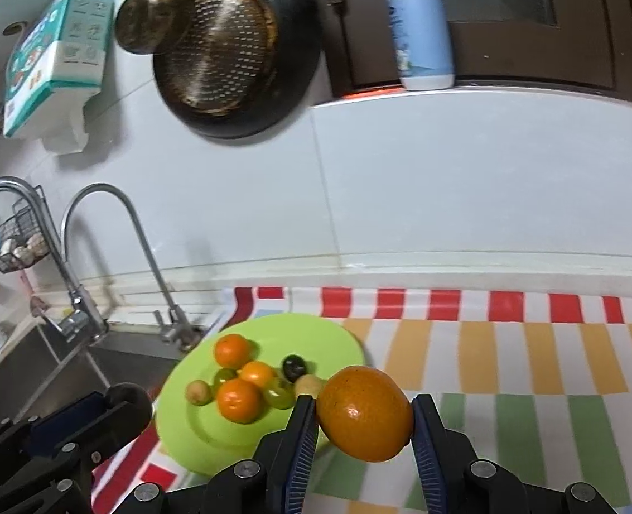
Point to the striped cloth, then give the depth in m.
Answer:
(582, 403), 0.209 m

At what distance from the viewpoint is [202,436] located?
0.274 metres

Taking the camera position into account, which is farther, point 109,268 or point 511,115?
point 109,268

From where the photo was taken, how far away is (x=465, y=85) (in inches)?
12.74

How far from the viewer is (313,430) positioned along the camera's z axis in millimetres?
100

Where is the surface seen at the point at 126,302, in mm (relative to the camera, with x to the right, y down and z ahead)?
(-386, 76, 615)

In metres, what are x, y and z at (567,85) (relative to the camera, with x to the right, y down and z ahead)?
(0.285, -0.226, 0.295)

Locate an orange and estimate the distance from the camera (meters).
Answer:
(366, 412), 0.096 meters

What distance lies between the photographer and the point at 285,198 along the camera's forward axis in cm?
42.3

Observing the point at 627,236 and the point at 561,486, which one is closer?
the point at 561,486

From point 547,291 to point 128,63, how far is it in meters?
0.645

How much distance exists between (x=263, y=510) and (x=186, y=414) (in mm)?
289

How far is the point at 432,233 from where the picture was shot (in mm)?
379

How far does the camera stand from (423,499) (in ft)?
0.609

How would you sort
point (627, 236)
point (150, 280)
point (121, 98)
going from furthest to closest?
point (150, 280)
point (121, 98)
point (627, 236)

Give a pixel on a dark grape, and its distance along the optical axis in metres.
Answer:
[295, 366], 0.311 metres

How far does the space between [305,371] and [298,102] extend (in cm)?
28.3

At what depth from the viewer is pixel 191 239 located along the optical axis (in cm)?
50.6

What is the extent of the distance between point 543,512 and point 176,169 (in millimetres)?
514

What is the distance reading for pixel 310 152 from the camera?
0.385 meters
